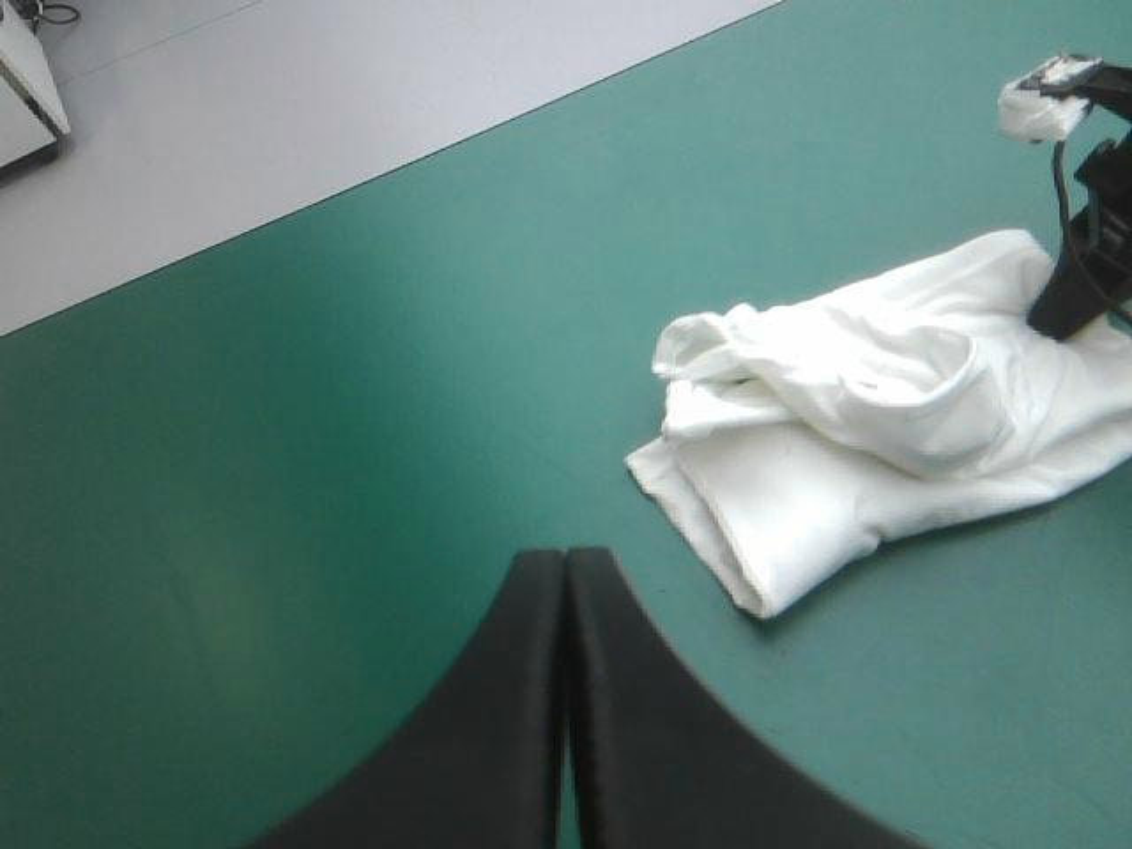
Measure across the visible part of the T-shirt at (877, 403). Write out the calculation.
Real size ≈ 23.8 cm
Edges: (653, 497), (1040, 336)
Apparent size = √((1040 - 653)² + (497 - 336)²) = 419 px
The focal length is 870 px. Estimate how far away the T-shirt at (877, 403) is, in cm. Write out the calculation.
Depth = focal length · real size / apparent size = 870 · 23.8 / 419 = 49.4 cm
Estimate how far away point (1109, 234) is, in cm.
43.8
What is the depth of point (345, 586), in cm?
51.1
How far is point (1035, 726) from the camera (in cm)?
41.8
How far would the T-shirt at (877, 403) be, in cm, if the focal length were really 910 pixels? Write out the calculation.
Depth = focal length · real size / apparent size = 910 · 23.8 / 419 = 51.7 cm
